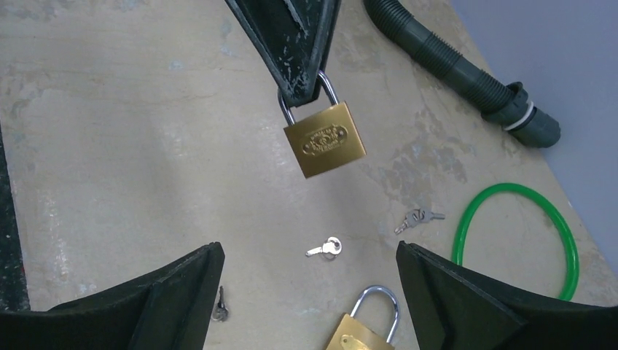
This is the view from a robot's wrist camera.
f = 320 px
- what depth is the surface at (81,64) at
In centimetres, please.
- It's roughly 36.3 centimetres from the lens.
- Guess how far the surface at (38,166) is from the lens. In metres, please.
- The camera is 0.315 metres from the surface at (38,166).
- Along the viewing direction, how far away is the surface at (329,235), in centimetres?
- 37.6 centimetres from the camera.
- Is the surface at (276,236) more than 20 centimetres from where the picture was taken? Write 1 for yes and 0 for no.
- 1
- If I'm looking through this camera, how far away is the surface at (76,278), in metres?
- Roughly 0.291 metres from the viewpoint.
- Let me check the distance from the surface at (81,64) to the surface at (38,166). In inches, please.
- Close to 5.1 inches.
